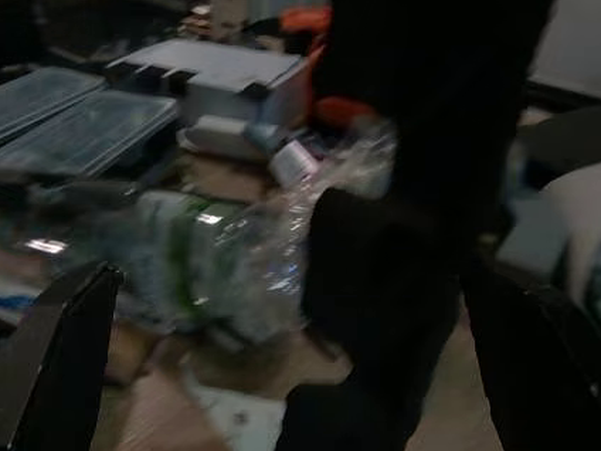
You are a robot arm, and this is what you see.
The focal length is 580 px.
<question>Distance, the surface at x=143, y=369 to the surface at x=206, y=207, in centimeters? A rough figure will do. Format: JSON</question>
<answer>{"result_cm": 10}</answer>
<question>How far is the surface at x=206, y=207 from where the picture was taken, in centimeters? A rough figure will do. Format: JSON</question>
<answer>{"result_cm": 31}</answer>
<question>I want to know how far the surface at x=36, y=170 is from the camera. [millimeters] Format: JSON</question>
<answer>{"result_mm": 392}</answer>
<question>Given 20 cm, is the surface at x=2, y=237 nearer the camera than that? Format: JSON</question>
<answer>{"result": false}</answer>
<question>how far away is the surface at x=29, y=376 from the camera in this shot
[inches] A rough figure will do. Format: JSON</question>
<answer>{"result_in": 3}</answer>
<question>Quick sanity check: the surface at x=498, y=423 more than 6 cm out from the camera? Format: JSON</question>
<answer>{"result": true}</answer>
